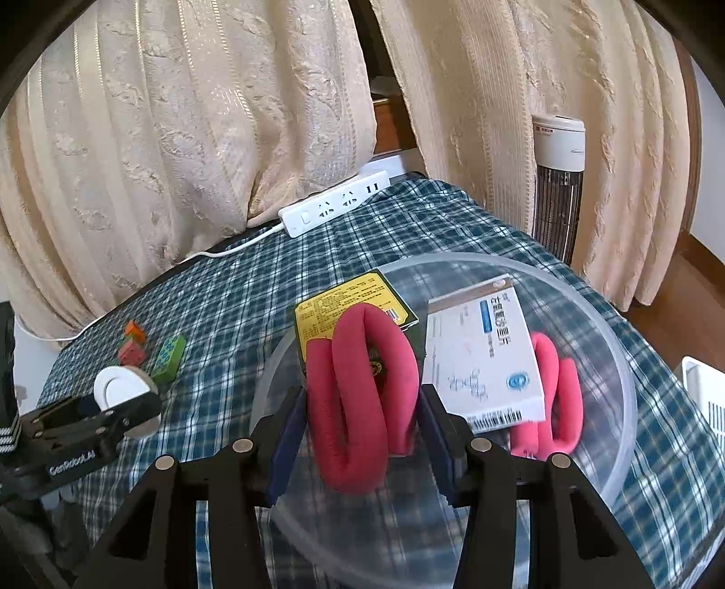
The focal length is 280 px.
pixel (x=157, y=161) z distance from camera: 0.347 m
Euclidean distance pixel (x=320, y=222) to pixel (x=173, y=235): 0.310 m
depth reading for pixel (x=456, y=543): 0.103 m
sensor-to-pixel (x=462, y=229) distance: 0.296 m
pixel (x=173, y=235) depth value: 0.441 m
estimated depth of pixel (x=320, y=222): 0.417 m
